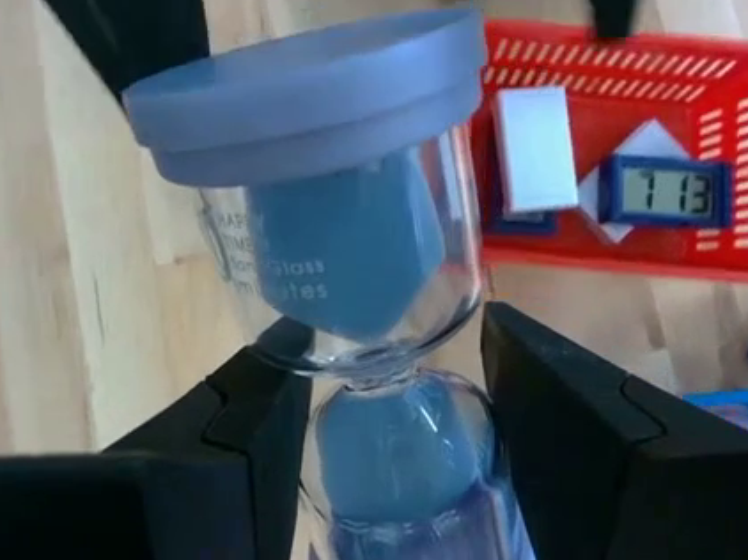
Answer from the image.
<question>To bring the white block at (530, 112) within the gripper's grasp, should the gripper travel toward the camera image's left side?</question>
<answer>no</answer>
<question>Which way would you flick the small clock at (665, 192), left or right from the camera's view, to shrink its gap to the white block at (530, 112)?</question>
<answer>left</answer>
<question>Would you agree or disagree that, from the camera's view, the small clock at (665, 192) is not on the gripper's right?</question>
<answer>disagree</answer>
